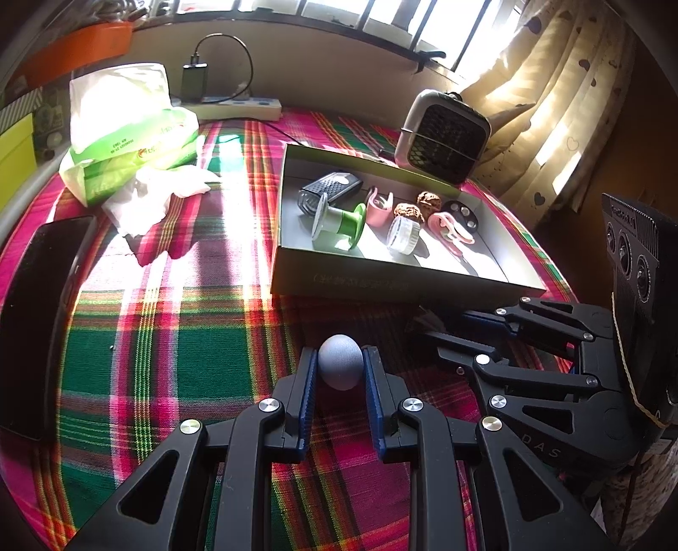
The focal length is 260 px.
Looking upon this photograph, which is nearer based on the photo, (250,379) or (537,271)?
(250,379)

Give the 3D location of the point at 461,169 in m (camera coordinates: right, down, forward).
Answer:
(0.171, -0.165, 0.308)

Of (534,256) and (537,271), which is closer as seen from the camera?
(537,271)

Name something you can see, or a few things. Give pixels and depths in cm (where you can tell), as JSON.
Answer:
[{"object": "tissue pack", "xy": [126, 140]}, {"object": "small fan", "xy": [445, 140], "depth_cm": 28.4}, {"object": "small grey-blue ball", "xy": [340, 366], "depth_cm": 10.7}]

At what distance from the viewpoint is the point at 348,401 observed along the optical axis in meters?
0.12

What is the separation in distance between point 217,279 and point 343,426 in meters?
0.11

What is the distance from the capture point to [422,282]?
149mm

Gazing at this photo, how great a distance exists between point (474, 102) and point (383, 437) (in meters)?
0.73

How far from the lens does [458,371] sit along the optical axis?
4.68 inches

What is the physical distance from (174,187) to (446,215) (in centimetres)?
24.4

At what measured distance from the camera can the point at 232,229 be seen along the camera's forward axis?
0.17m

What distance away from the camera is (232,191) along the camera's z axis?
19.5 cm

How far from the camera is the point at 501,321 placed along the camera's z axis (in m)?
0.13

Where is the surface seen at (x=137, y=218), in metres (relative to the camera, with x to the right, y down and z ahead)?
(-0.144, -0.050, 0.141)

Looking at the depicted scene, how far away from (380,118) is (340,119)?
0.15 metres

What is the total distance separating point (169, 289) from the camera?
4.97 inches

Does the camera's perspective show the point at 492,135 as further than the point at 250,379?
Yes

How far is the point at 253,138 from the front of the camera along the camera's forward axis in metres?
0.28
